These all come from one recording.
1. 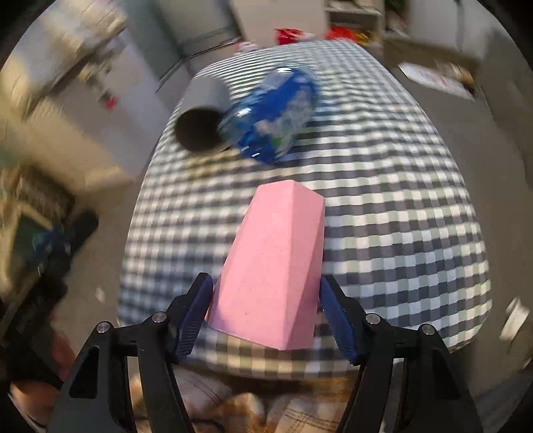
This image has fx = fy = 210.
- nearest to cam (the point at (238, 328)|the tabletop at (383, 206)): The point at (238, 328).
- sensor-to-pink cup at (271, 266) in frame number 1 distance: 4 inches.
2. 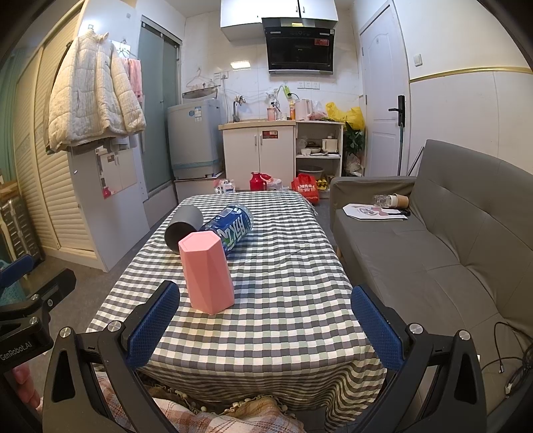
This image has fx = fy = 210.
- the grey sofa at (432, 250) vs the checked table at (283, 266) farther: The grey sofa.
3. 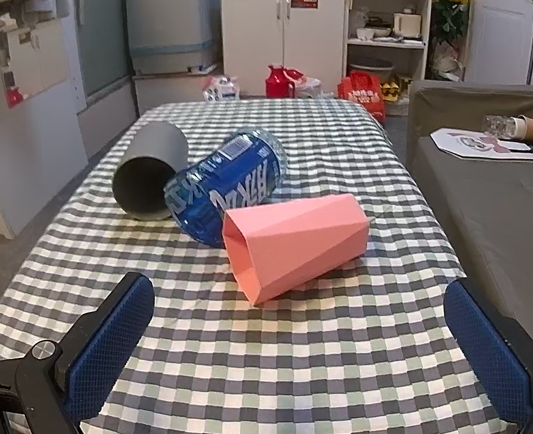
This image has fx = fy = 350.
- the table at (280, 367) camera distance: 8 inches.
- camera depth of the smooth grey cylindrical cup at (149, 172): 15 inches.
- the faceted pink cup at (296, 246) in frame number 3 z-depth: 9 inches.
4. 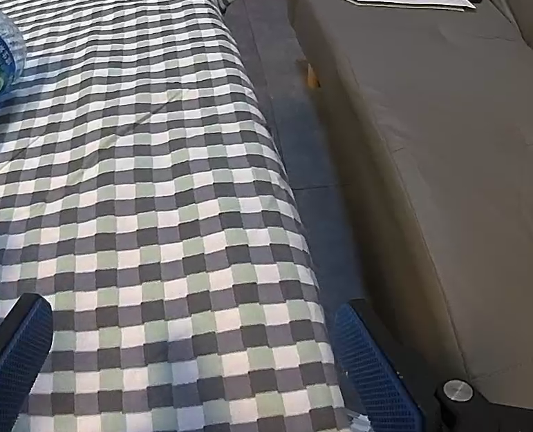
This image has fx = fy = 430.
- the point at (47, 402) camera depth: 6 inches.
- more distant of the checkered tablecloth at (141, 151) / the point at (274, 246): The checkered tablecloth at (141, 151).
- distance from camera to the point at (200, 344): 7 inches.
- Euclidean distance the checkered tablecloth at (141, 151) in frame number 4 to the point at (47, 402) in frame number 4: 6 inches.
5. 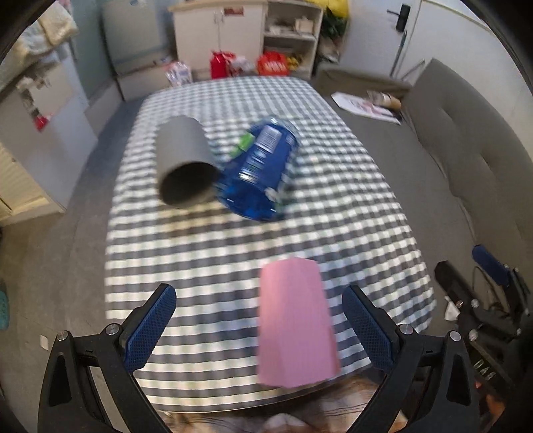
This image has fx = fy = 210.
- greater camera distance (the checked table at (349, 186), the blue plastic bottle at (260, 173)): The checked table.
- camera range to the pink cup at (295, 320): 5 inches.
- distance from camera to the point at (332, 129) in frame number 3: 20 inches.
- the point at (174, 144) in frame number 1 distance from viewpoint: 10 inches.
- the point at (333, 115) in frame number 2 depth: 75 inches.
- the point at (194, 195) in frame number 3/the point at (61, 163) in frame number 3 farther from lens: The point at (61, 163) in frame number 3.
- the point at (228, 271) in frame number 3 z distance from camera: 11 inches.
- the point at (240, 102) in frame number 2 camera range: 79 inches.
